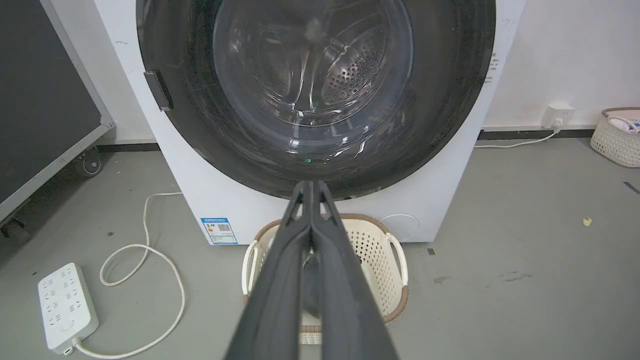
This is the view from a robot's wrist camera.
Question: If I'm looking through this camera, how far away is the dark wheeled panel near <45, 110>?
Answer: It's about 79.1 cm away.

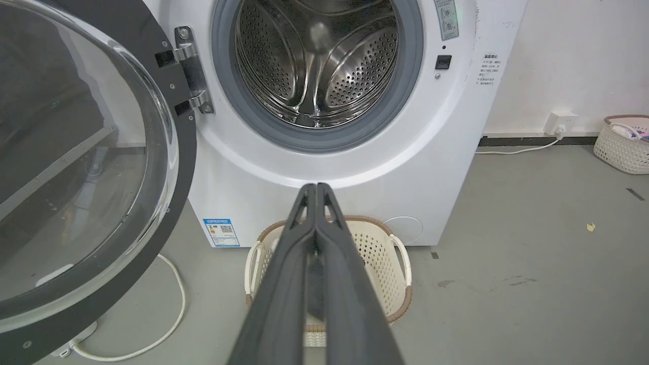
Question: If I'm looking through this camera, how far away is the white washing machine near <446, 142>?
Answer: It's about 45.8 cm away.

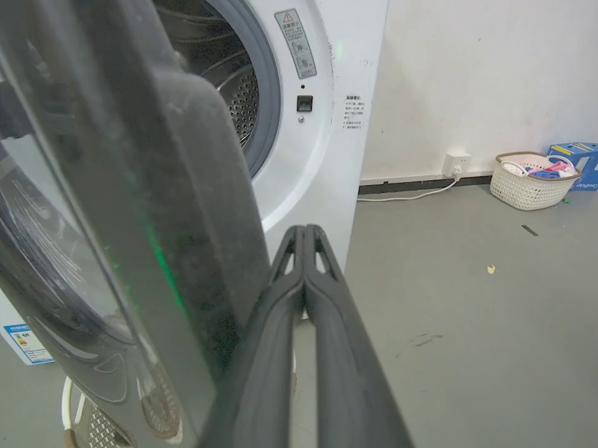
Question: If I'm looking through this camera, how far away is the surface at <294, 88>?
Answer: It's about 40.6 cm away.

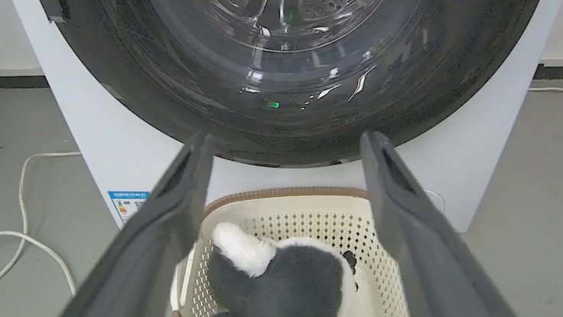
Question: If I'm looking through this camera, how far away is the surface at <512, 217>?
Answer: It's about 70.0 cm away.

